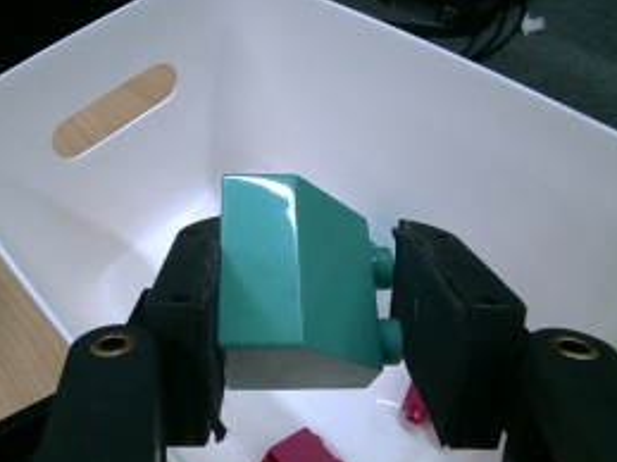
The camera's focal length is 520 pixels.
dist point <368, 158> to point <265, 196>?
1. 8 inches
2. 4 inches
1.
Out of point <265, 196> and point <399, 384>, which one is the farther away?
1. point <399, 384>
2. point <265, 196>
1.
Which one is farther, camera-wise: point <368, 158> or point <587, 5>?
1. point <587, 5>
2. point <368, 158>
1.
